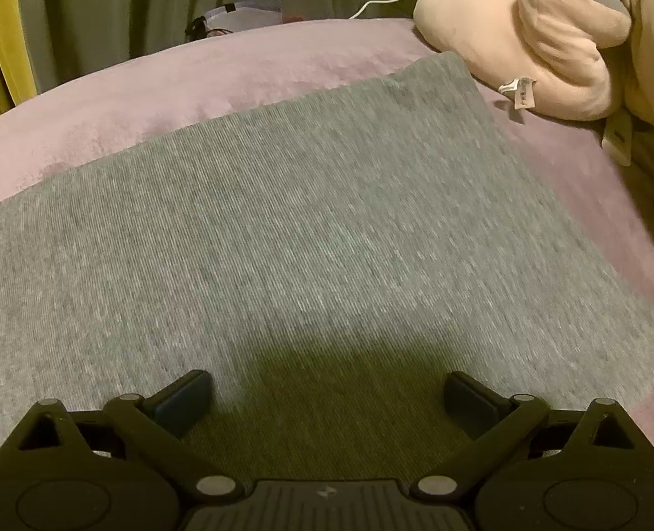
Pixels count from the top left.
How much is the distance from the surface at (373, 25) to the surface at (304, 76)? Report lengths in cm. No need to be exact. Reply in plain English.
About 21 cm apart.
how far the surface at (542, 482) from the surface at (550, 42)
Report lengths in cm. No need to be exact. Reply in plain English.
Roughly 32 cm in a straight line.
Where along the depth axis is the surface at (45, 113), counting from the camera? Report lengths in cm. No need to be exact. Reply in plain English.
About 25 cm from the camera.
What's the extra depth of the surface at (137, 0) beyond the surface at (373, 25)? Report lengths in cm. No need to be exact. Reply in plain English.
About 37 cm further away.
Which is nearest the camera out of the surface at (550, 42) and the surface at (542, 482)? Reply in plain English.
Closer: the surface at (542, 482)
